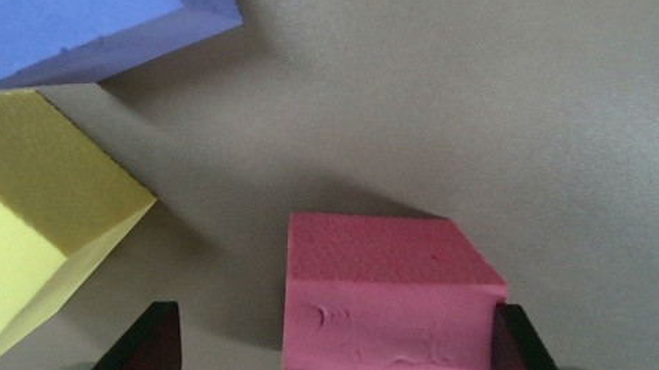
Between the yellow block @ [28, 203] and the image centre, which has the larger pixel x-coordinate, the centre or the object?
The centre
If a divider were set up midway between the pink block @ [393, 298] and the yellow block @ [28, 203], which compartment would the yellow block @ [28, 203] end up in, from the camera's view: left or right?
Left
